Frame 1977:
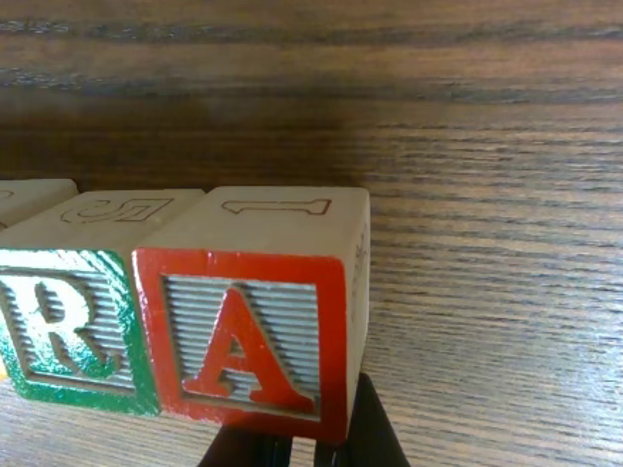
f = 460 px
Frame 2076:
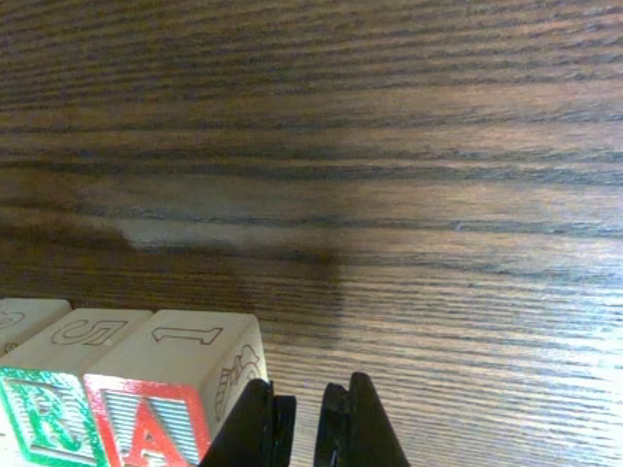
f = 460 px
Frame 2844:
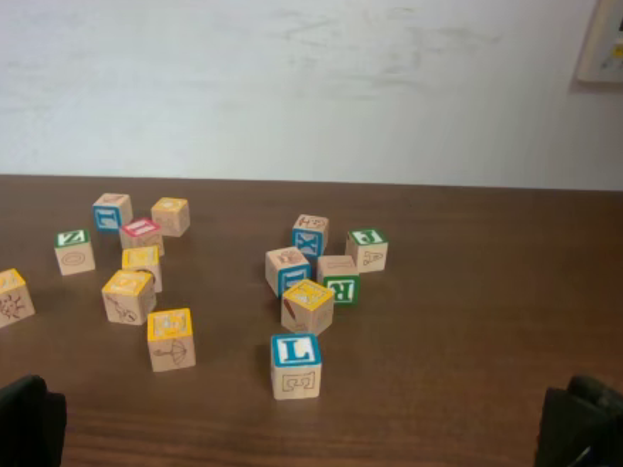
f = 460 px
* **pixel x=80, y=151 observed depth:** 0.610 metres
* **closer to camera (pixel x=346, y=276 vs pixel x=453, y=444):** Pixel x=453, y=444
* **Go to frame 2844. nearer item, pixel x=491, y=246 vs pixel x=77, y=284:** Pixel x=77, y=284
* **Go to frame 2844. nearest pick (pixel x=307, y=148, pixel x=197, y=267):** Pixel x=197, y=267
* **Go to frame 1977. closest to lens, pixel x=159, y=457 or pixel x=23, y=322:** Pixel x=23, y=322
